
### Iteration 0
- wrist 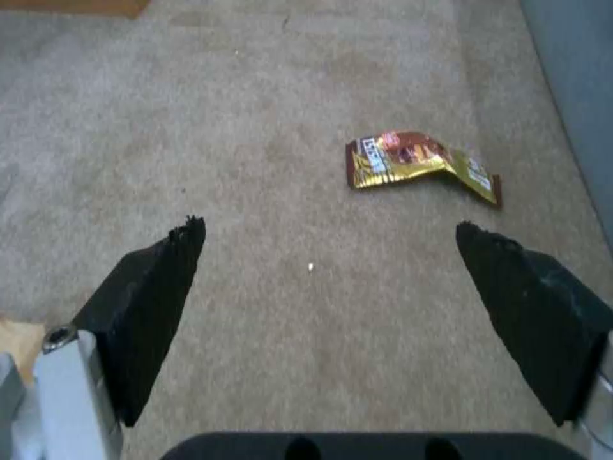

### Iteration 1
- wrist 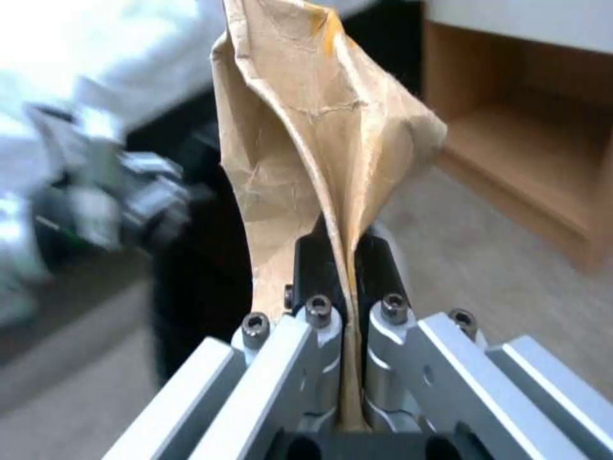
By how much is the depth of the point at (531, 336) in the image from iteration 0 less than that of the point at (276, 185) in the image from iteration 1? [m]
0.066

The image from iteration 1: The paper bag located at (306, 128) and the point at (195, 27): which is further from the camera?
point at (195, 27)


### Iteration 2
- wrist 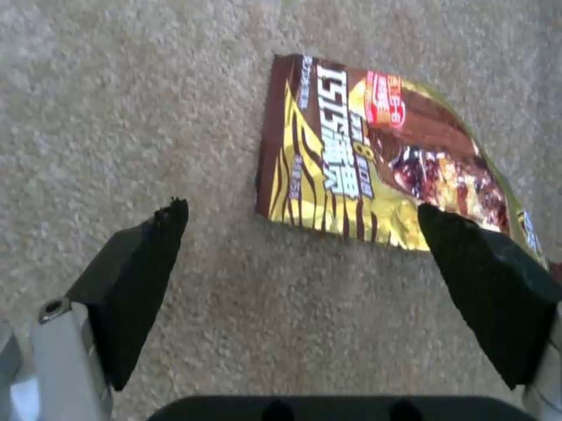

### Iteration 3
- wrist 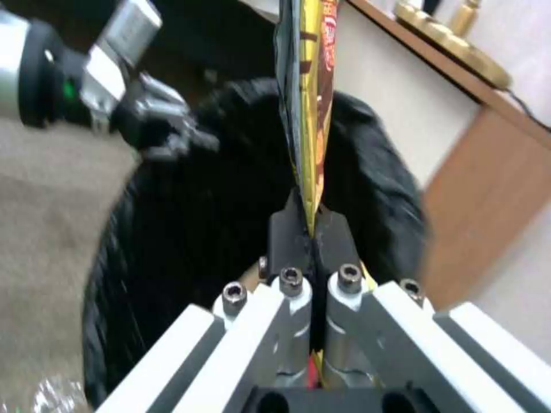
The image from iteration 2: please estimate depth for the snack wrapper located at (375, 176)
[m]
0.148

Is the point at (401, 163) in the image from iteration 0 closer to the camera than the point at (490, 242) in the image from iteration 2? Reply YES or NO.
NO

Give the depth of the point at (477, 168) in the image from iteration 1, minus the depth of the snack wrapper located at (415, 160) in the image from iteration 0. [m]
0.282

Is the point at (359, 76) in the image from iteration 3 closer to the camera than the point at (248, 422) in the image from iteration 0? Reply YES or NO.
NO

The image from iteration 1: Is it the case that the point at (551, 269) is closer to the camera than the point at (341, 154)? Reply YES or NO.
NO

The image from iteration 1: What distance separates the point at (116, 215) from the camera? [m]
0.342

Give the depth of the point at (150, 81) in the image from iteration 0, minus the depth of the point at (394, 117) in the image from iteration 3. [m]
0.124

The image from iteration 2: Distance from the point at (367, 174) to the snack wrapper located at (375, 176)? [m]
0.004

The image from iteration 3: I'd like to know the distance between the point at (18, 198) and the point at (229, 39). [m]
0.480

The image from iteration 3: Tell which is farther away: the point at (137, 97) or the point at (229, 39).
point at (229, 39)

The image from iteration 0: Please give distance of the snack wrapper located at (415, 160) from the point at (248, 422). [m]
0.309

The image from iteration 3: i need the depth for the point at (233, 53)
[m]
0.688

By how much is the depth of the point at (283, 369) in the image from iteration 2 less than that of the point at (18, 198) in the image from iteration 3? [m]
0.344

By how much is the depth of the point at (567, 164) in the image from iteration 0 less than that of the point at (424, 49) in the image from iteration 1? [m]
0.316

